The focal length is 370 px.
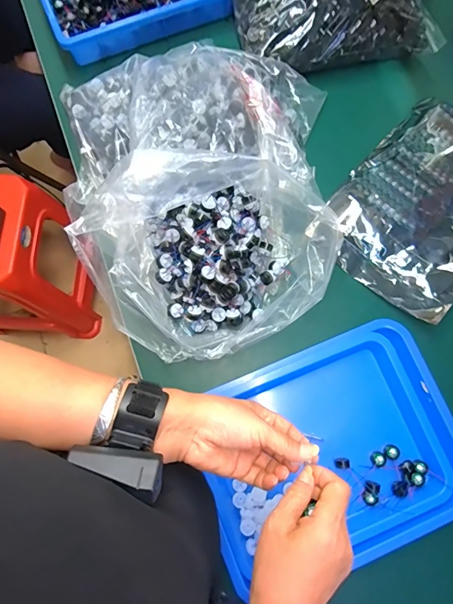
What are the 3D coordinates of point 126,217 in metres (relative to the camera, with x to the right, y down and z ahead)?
(-0.130, -0.109, 0.503)

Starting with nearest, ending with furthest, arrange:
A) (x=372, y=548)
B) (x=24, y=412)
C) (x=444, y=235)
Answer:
(x=24, y=412)
(x=372, y=548)
(x=444, y=235)

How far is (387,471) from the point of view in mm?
532

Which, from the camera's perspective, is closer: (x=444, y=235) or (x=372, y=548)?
(x=372, y=548)

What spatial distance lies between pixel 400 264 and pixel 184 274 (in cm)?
35.3

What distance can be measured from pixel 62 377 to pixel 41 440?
0.05m

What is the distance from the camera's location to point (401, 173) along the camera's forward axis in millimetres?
627

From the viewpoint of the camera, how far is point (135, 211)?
1.647 ft

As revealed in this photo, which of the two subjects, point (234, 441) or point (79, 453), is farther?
point (234, 441)

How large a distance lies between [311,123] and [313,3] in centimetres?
17.5

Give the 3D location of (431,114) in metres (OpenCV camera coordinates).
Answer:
(0.354, -0.321, 0.648)

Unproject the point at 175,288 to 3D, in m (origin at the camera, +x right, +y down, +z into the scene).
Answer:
(-0.079, -0.019, 0.590)

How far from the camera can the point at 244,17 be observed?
0.69 meters

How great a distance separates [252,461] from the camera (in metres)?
0.36

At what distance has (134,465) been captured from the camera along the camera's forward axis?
27.3cm

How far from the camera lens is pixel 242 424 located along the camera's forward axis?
12.46 inches

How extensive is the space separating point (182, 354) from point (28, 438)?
0.969ft

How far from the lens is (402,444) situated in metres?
0.56

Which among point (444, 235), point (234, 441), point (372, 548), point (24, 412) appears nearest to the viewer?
point (24, 412)

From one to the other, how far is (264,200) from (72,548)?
500 millimetres

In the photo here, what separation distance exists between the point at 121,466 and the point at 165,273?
0.34 m

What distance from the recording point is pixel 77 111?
649 mm

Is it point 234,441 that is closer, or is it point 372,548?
point 234,441
